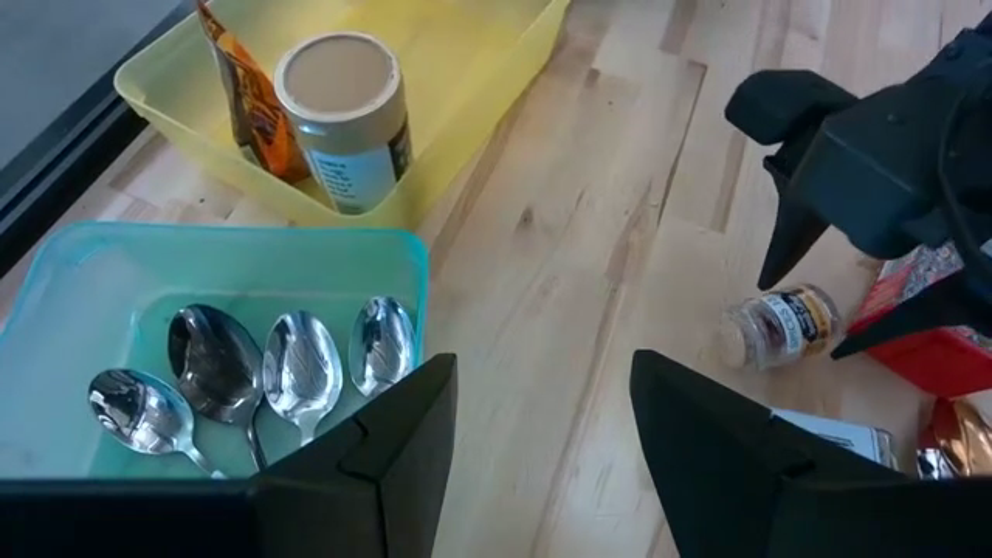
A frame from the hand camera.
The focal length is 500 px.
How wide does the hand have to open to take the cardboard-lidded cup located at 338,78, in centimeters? 5 centimeters
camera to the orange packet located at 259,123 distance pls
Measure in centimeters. 28 centimeters
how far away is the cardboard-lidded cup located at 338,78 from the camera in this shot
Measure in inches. 9 inches
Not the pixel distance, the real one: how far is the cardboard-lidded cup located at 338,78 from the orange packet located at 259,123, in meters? 0.08 meters
